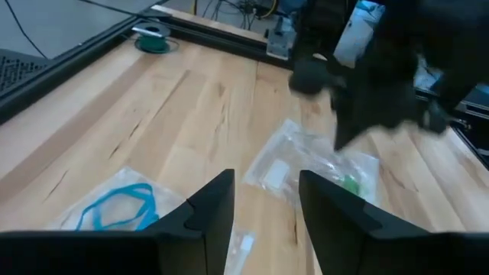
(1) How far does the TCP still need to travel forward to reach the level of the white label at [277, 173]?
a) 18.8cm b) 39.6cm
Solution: a) 18.8cm
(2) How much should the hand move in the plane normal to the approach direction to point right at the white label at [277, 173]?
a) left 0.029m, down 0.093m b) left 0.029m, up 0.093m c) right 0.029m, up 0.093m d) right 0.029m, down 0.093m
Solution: d) right 0.029m, down 0.093m
